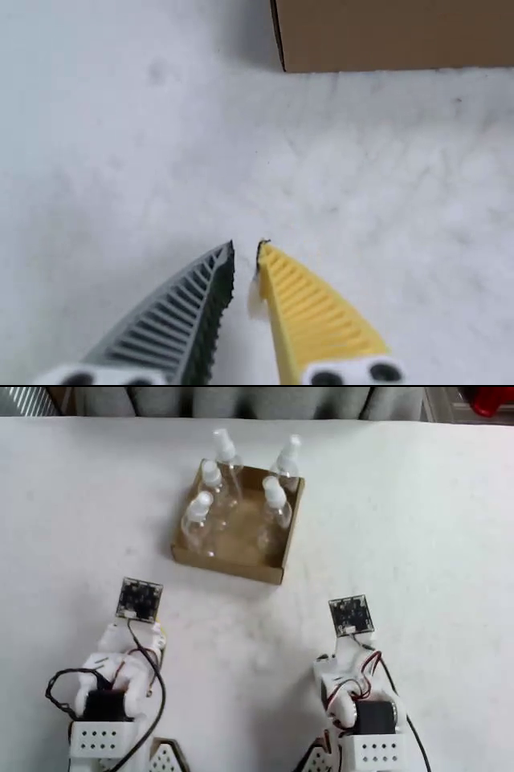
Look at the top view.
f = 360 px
Prompt: Depth to the white table at (121, 160), please. I need it in millimetres. No need to be exact.
Response: 186 mm

Prompt: Guess how far the cardboard box at (385, 31) is from the lens. I need it in millimetres. No need to be exact.
Response: 156 mm

Prompt: How far is pixel (404, 207) from me, looking through this camera? I need it in millimetres. No need to be exact.
Response: 155 mm

Prompt: Less than 100 mm between the lens and pixel (94, 76)? Reply YES or NO.
Response: NO

Prompt: Tell me the distance from the viewpoint to pixel (127, 81). I need it in millimetres. No need to be exact.
Response: 206 mm

Prompt: What's the range from the camera to pixel (411, 252)? I need it in millimetres. No need to be exact.
Response: 147 mm

